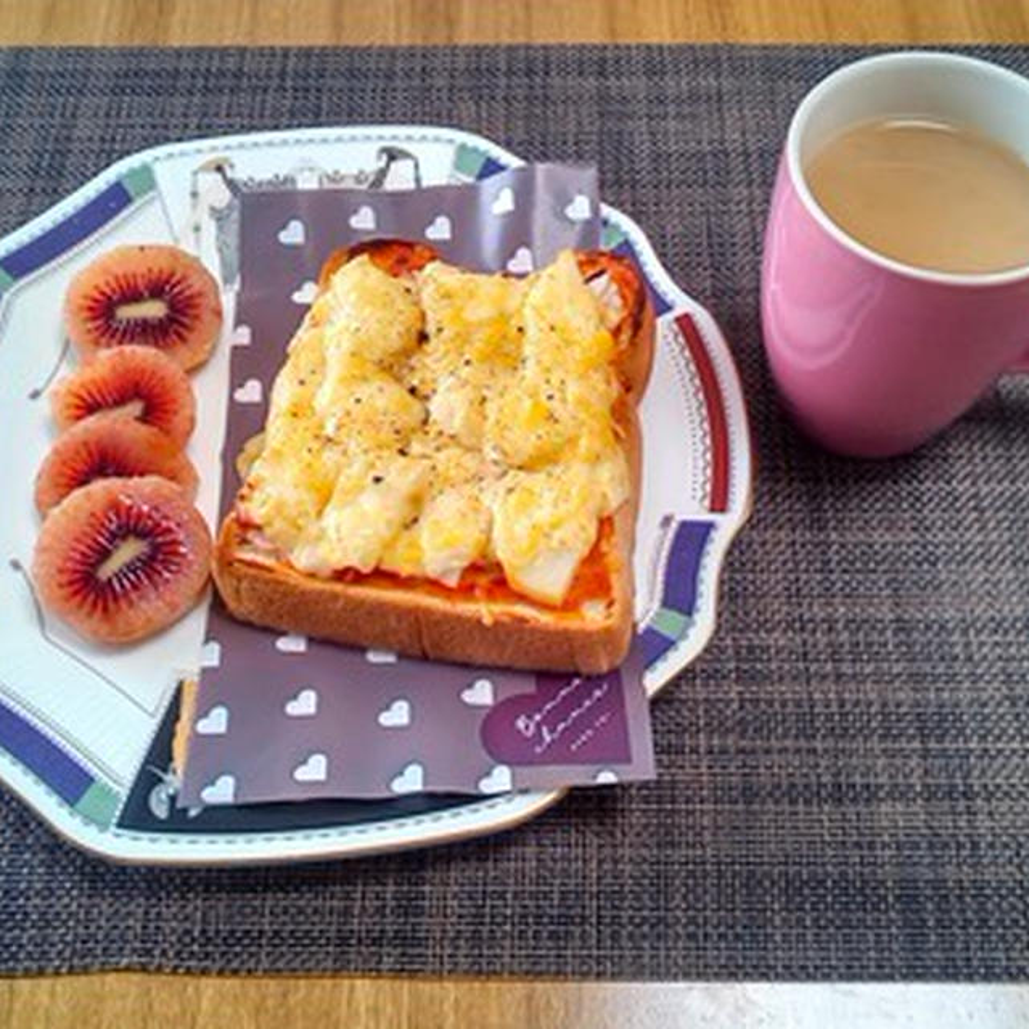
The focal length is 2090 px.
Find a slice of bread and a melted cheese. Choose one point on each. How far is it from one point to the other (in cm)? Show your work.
Slice of bread: pixel (465, 606), depth ~ 58.4 cm
Melted cheese: pixel (444, 430), depth ~ 60.1 cm
Gap in the image plane ~ 5.1 cm
Depth gap = 60.1 - 58.4 = 1.7 cm
Total distance = sqrt(gap in the image plane**2 + depth gap**2) = sqrt(5.1**2 + 1.7**2) = 5.4 cm
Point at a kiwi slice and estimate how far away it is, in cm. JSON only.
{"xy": [122, 558], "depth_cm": 59.7}
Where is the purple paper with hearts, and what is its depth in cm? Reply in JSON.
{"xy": [357, 690], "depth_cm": 59.1}
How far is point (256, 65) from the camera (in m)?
0.752
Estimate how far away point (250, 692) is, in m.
0.589
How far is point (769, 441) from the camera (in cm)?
65.5
